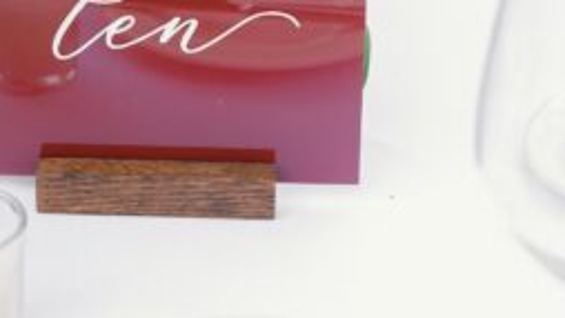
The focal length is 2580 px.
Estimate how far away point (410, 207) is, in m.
1.109
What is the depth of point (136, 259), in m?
1.076
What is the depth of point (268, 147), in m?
1.114
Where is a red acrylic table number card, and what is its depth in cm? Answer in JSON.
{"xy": [152, 30], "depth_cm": 109.4}
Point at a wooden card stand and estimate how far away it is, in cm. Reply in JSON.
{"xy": [156, 181], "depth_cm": 110.1}
